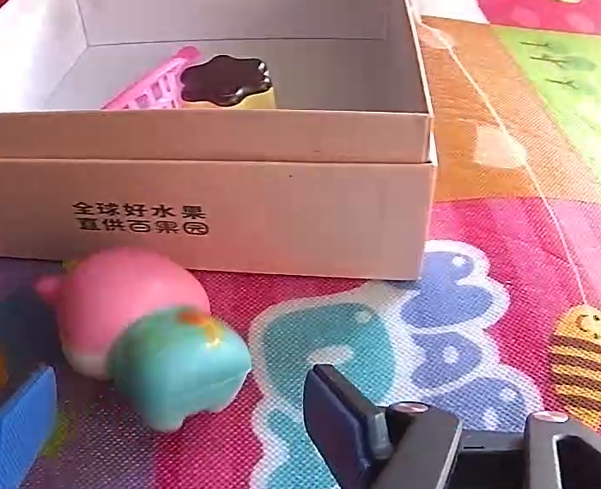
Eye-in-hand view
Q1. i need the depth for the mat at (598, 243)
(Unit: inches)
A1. 9.8 inches

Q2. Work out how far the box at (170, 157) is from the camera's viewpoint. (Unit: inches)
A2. 8.0 inches

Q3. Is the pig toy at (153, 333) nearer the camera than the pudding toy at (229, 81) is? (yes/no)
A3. Yes

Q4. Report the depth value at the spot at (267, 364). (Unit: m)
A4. 0.208 metres

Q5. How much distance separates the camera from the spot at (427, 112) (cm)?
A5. 19.3 centimetres

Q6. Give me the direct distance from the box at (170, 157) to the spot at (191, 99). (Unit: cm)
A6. 5.7 centimetres

